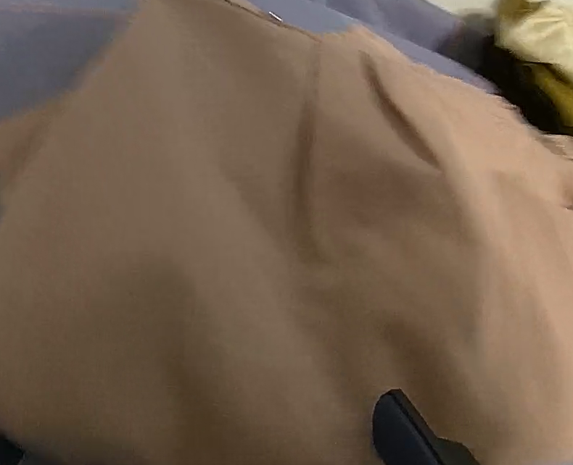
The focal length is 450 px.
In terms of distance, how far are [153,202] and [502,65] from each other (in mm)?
445

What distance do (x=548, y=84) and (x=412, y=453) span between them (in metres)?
0.403

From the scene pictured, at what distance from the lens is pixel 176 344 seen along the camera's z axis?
0.104m

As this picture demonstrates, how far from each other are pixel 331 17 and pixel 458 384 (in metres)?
0.328

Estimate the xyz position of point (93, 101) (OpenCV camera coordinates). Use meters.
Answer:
(-0.064, -0.046, 0.137)

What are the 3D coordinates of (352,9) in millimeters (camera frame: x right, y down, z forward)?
(77, -228, 416)

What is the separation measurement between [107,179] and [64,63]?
13.2cm

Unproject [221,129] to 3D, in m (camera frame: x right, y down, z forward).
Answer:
(-0.022, -0.036, 0.153)

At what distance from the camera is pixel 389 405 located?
0.106 metres

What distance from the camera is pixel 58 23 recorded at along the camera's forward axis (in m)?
0.229

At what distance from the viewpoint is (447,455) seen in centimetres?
8.5

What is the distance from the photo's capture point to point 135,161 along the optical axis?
0.417ft

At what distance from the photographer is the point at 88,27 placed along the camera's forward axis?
23.6 centimetres

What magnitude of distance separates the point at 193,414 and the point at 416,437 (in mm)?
54

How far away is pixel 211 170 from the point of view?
0.140 meters

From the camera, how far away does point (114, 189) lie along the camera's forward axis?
0.119m

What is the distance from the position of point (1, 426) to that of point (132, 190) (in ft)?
0.239

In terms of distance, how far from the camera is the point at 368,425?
0.115 metres
